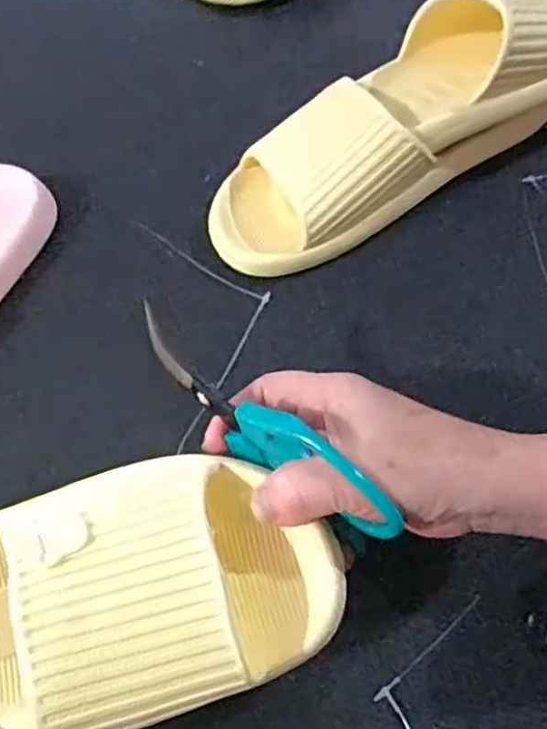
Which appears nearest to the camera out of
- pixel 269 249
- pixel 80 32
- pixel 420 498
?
pixel 420 498

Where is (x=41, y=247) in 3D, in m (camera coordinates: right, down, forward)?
(-0.154, -0.077, 0.471)

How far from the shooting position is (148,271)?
1.495ft

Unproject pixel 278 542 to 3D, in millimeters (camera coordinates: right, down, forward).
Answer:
(3, 78, 286)

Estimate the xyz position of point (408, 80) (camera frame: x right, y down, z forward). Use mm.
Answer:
(95, -194, 462)

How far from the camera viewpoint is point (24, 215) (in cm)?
47.6

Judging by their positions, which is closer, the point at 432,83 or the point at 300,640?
the point at 300,640

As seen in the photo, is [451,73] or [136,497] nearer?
[136,497]

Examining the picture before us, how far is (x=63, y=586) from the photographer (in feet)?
0.813

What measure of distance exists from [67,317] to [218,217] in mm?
118

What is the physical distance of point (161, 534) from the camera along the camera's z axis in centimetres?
26.5

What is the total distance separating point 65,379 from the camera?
445 millimetres

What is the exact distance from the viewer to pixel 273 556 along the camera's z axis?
0.285m

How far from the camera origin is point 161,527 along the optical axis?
26.6 cm

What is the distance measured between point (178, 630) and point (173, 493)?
0.178ft

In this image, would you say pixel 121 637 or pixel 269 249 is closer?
pixel 121 637

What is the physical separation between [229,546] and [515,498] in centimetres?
12.4

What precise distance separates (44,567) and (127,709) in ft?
0.194

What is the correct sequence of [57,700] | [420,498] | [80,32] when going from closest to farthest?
1. [57,700]
2. [420,498]
3. [80,32]

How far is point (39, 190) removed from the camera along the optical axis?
48.8 centimetres

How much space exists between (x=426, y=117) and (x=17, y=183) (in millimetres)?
283

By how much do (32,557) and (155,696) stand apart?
68mm

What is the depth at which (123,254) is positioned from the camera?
464 millimetres
